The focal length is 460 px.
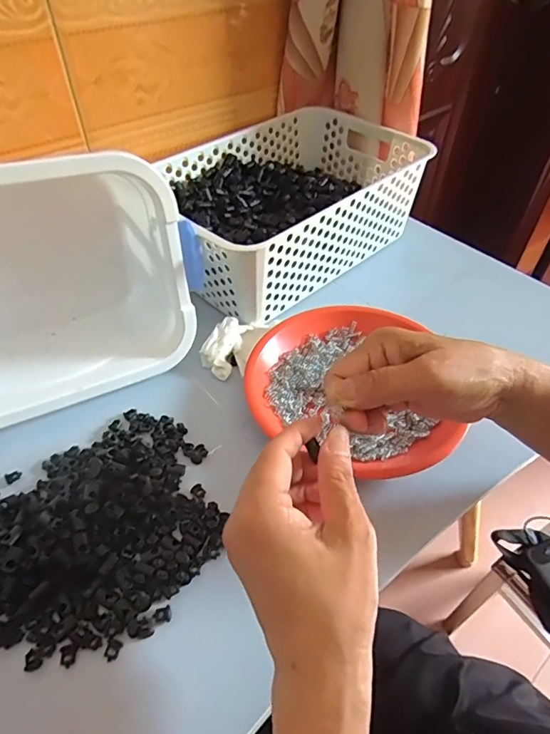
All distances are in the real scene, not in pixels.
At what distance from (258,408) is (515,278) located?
1.190ft

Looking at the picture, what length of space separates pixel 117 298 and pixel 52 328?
0.239 ft

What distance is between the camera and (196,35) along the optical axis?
1.581 feet

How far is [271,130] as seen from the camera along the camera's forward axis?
58.6cm

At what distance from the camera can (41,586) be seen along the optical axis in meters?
0.294

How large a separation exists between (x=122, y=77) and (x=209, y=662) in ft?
1.687

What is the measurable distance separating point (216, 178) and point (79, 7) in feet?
0.632

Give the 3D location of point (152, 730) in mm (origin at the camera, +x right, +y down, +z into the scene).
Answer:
(-69, 203, 258)

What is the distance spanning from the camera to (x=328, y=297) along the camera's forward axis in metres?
0.537

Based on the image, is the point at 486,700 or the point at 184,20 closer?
the point at 486,700

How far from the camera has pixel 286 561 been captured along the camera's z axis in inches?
8.62

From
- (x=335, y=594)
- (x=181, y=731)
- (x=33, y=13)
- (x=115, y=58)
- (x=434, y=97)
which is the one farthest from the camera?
(x=434, y=97)

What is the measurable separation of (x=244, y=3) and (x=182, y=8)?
73mm

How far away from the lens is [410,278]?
57.9cm

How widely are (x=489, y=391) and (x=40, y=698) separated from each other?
1.033 feet

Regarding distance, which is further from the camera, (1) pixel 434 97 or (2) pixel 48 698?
(1) pixel 434 97

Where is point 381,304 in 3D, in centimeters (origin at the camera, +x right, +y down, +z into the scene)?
(13.5, -7.9, 58.6)

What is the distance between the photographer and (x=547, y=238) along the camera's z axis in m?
1.637

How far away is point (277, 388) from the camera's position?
420 millimetres

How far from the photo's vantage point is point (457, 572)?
0.962m

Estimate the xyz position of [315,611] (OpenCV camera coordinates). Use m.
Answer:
(0.019, 0.112, 0.212)

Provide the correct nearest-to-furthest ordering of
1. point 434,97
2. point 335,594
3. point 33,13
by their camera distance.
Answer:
point 335,594
point 33,13
point 434,97

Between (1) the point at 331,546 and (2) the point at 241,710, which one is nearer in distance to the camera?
(1) the point at 331,546
